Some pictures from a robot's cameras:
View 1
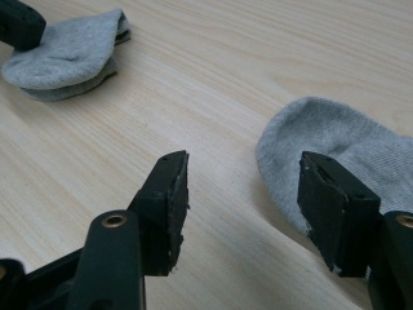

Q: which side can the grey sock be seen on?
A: Left.
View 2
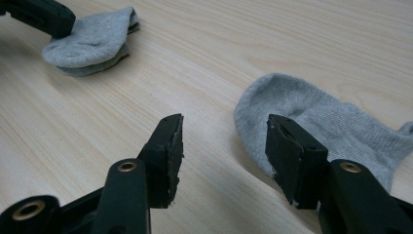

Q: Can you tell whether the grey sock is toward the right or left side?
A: Left.
